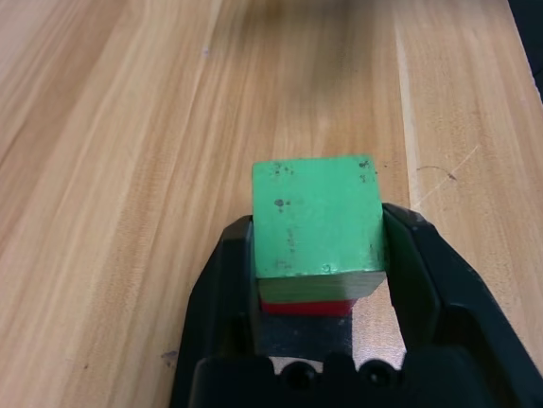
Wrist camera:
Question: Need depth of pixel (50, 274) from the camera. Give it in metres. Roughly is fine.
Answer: roughly 0.19 m

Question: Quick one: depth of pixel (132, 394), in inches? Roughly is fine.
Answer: roughly 6 in

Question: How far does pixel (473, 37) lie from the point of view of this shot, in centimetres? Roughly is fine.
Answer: roughly 27 cm

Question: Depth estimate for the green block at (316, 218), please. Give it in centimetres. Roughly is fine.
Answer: roughly 11 cm

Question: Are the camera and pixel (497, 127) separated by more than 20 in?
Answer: no

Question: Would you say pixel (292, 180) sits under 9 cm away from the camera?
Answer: no

